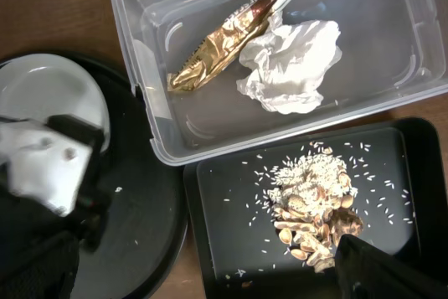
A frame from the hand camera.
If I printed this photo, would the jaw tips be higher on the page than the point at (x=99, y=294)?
Yes.

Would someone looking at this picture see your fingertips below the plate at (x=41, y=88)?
Yes.

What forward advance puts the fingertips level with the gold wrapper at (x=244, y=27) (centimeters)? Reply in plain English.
Depth-wise, along the approach, the gold wrapper at (x=244, y=27) lies in front of the fingers by 26.0 centimeters.

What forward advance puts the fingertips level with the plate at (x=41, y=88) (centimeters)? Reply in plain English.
Depth-wise, along the approach, the plate at (x=41, y=88) lies in front of the fingers by 28.1 centimeters.

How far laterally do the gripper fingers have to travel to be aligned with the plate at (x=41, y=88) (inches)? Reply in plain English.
The lateral shift required before the jaws line up with the plate at (x=41, y=88) is 8.5 inches to the left.

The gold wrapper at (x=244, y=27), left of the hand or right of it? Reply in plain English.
To line up with the gold wrapper at (x=244, y=27), the gripper must shift right.

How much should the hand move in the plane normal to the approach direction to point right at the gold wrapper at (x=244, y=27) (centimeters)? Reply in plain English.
The in-plane displacement from the gripper axis to the gold wrapper at (x=244, y=27) amounts to 4.2 centimeters to the right and 6.8 centimeters up.

